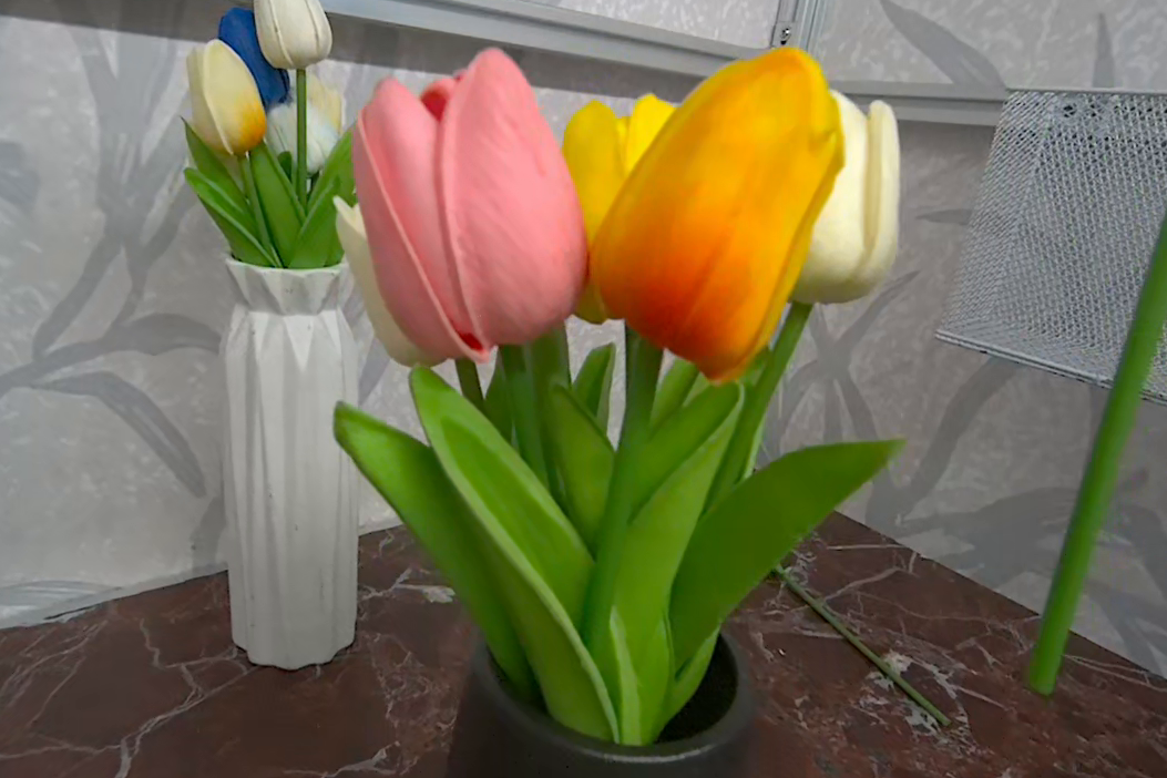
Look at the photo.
**Seen through the back of a slide of this image, which side holds the white ribbed vase, left or right? Format: JSON**
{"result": "right"}

**To keep the white ribbed vase in view, which half of the photo should you cover, the right or left? Format: JSON**
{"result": "right"}

